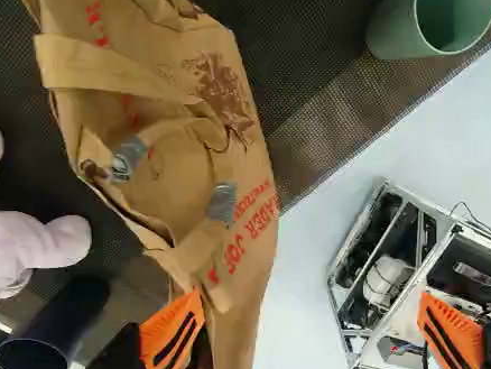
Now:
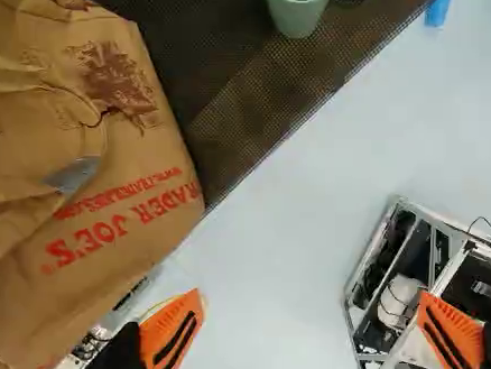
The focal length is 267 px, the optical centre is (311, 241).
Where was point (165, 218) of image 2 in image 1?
[263, 232]
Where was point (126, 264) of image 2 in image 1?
[253, 282]
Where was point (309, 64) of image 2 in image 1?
[391, 84]
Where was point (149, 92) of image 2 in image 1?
[247, 107]
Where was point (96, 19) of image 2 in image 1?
[205, 29]
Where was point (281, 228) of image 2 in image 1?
[293, 218]
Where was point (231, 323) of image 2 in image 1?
hidden
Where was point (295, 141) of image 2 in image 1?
hidden
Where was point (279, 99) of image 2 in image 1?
[359, 115]
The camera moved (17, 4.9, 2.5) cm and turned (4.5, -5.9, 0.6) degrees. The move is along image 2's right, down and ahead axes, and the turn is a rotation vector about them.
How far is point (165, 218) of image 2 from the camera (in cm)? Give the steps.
Match in image 1: (263, 232)
Lens distortion: small
Without the rotation = (263, 232) rotated by (-4.5, 5.9, -0.6) degrees = (291, 253)
Disparity in x = 291 - 165 = 126 px
Pixels from centre = 291 - 311 = -20 px
Depth = (focal length * move right - pixels from centre * move ahead) / disparity = (267 * 17 - (-20) * 2.5) / 126 = (4539 - (-50)) / 126 = 4589 / 126 = 36.4 cm
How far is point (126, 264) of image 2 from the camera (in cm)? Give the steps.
Match in image 1: (253, 282)
Lens distortion: small
Without the rotation = (253, 282) rotated by (-4.5, 5.9, -0.6) degrees = (281, 303)
Disparity in x = 281 - 126 = 155 px
Pixels from centre = 281 - 311 = -30 px
Depth = (focal length * move right - pixels from centre * move ahead) / disparity = (267 * 17 - (-30) * 2.5) / 155 = (4539 - (-75)) / 155 = 4614 / 155 = 29.8 cm
